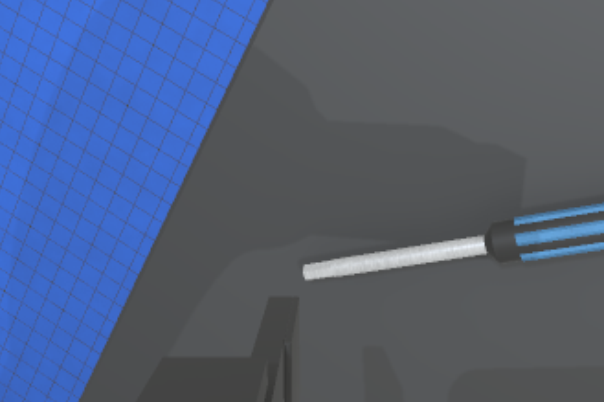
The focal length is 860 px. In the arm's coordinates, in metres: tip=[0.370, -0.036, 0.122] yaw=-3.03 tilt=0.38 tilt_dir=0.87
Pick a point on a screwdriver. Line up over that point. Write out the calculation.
Screwdriver: at (566, 232)
Where the gripper would land: (524, 172)
Offset right in the picture ≈ 0.014 m
Offset up in the picture ≈ -0.012 m
Picture right, in the arm's axes = (cos(yaw), sin(yaw)) = (cos(-3.03), sin(-3.03)) = (-0.994, -0.111)
Picture up, in the arm's axes = (-sin(yaw), cos(yaw)) = (0.111, -0.994)
Move = offset right · picture right + offset up · picture up = 0.014 · (-0.994, -0.111) + (-0.012) · (0.111, -0.994) = (-0.015, 0.010) m
Target = tip + move = (0.370, -0.036) + (-0.015, 0.010) = (0.355, -0.026) m
Distance to move = √((-0.015)² + 0.010²) = 0.018 m
Lined up already (within 0.02 m)? 0.018 < 0.02, so yes
